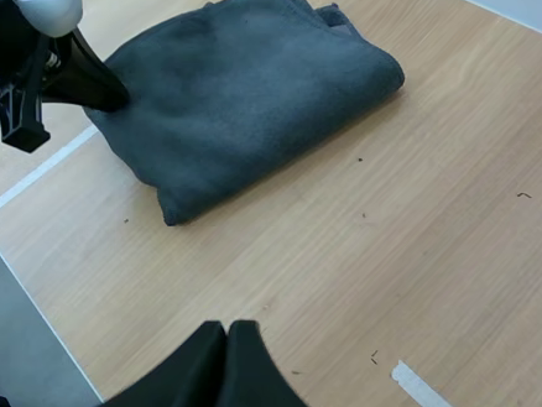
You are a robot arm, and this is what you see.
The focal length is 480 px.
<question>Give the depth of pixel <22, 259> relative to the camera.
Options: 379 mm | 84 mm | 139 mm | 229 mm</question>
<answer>379 mm</answer>
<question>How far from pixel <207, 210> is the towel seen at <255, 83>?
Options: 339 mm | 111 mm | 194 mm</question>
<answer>111 mm</answer>
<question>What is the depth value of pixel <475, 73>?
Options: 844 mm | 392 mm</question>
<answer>392 mm</answer>
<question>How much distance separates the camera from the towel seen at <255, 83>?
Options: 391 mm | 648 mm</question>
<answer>391 mm</answer>
